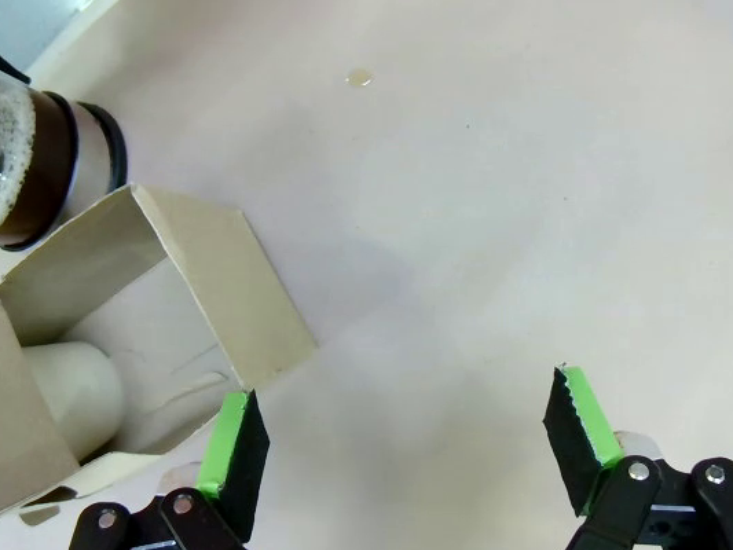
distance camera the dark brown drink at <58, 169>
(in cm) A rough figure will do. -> It's roughly 23 centimeters from the lens.
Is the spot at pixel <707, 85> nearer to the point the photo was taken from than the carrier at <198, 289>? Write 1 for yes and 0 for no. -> 0
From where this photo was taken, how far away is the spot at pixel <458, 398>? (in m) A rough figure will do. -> It's roughly 0.23 meters from the lens.
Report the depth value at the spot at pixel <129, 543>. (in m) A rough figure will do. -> Roughly 0.08 meters.
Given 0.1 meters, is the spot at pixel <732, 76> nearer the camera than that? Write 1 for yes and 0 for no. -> 0
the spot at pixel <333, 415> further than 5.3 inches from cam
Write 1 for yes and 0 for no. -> 1
